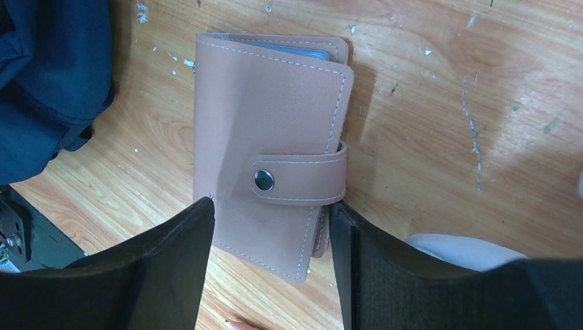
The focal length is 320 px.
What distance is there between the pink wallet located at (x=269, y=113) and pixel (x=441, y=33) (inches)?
Around 2.7 inches.
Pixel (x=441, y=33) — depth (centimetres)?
It's roughly 11.2 centimetres from the lens.
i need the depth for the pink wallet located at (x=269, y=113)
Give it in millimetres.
The pink wallet located at (x=269, y=113) sits about 129 millimetres away.
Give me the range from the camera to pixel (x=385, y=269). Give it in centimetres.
Depth: 6.9 centimetres.
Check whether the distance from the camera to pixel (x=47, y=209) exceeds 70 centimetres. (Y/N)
N.
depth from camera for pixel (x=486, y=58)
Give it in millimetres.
About 108 millimetres from the camera.
